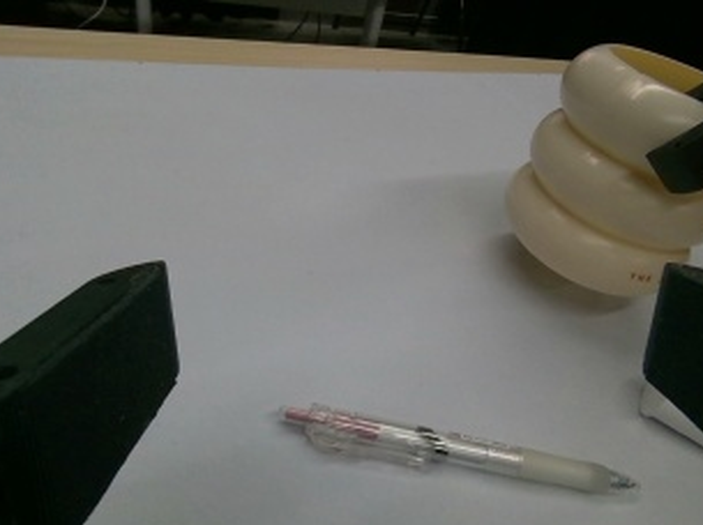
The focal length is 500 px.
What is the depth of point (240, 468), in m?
0.178
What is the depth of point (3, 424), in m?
0.053
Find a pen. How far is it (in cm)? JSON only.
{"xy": [455, 450], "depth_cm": 19.6}
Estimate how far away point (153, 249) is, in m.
0.241
